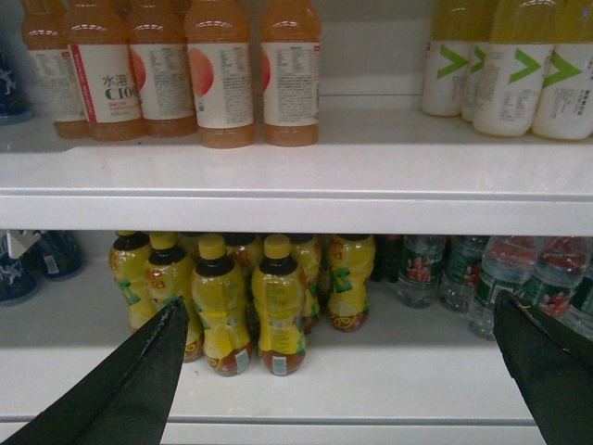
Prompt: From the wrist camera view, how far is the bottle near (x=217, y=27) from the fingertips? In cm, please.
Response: About 35.3 cm

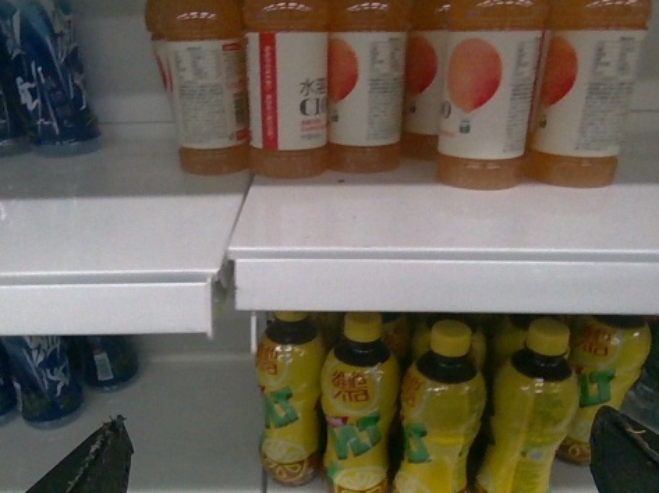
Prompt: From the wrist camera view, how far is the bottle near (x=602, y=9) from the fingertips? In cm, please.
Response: About 39.2 cm

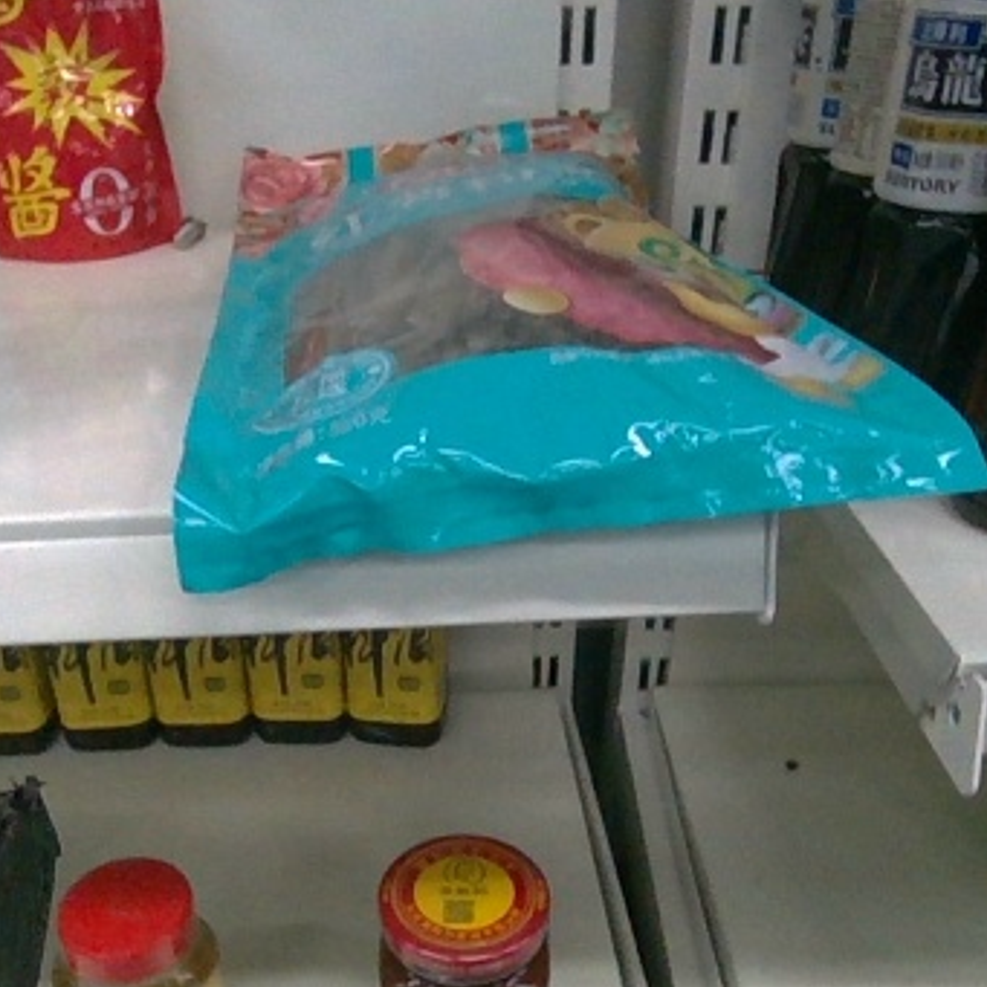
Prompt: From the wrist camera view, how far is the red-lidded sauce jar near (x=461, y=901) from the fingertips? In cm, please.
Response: About 38.7 cm

